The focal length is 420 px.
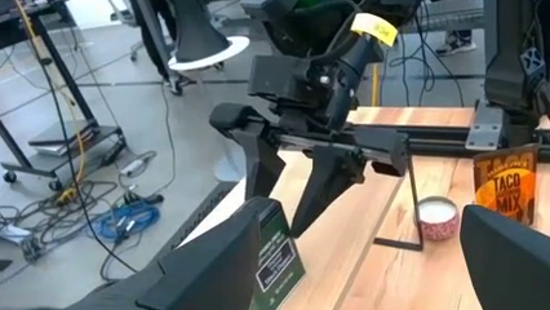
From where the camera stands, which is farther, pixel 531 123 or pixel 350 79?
pixel 531 123

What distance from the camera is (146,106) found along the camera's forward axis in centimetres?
367.9

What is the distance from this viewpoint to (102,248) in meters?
2.090

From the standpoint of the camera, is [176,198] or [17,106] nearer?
[176,198]

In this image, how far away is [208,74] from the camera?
13.073 feet

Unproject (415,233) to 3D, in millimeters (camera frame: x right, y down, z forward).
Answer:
(198, 110, 570)

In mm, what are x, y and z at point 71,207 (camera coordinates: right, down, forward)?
(-1141, 298, 2516)

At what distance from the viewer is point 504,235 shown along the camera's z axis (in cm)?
8.2

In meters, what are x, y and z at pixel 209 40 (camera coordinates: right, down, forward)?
(-0.295, -0.530, 1.994)

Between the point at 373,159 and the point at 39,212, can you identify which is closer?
the point at 373,159

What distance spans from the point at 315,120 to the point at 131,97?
388.7 cm

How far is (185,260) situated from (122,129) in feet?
11.213

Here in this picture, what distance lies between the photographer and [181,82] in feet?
12.673

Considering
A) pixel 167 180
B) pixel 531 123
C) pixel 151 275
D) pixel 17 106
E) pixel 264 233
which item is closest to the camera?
pixel 151 275

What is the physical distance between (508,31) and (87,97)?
3883mm

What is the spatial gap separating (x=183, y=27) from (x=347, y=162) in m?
1.819

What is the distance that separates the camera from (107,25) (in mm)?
5272

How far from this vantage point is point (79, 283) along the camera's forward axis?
1913 mm

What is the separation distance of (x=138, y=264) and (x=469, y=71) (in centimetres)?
215.7

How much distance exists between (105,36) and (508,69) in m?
5.467

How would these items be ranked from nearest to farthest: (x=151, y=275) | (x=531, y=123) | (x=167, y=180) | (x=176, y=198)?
1. (x=151, y=275)
2. (x=531, y=123)
3. (x=176, y=198)
4. (x=167, y=180)

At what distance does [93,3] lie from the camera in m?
5.099

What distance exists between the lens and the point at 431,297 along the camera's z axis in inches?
18.73
